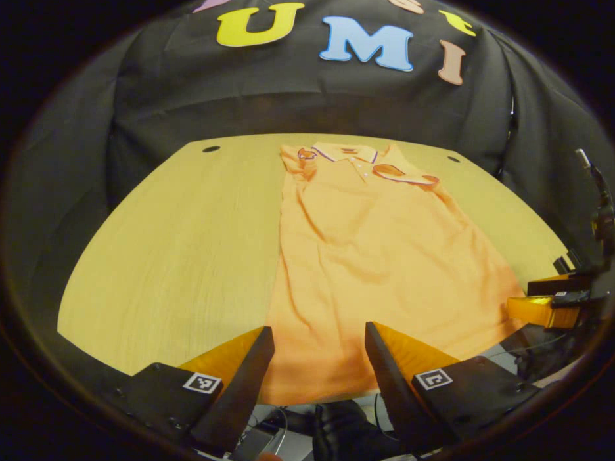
<question>Can you estimate how far the wooden table at [173, 242] is from the orange shirt at [370, 255]?</question>
<answer>27.3 cm.</answer>
<question>What distance is the orange shirt at [370, 255] from the camera at?</question>
<answer>25.0 cm.</answer>
<question>If I'm looking through this camera, how far away is the spot at pixel [296, 140]?</question>
<answer>64.9 cm.</answer>
<question>Using depth, how far is the spot at pixel [443, 373] from the spot at pixel [353, 328]?</question>
<answer>12.5 cm.</answer>
<question>Could you estimate how far the wooden table at [173, 242] is from the camera?</question>
<answer>25.9 cm.</answer>
<question>Which sits in front relative to the camera, the spot at pixel [297, 91] or the spot at pixel [443, 373]?</question>
<answer>The spot at pixel [443, 373].</answer>
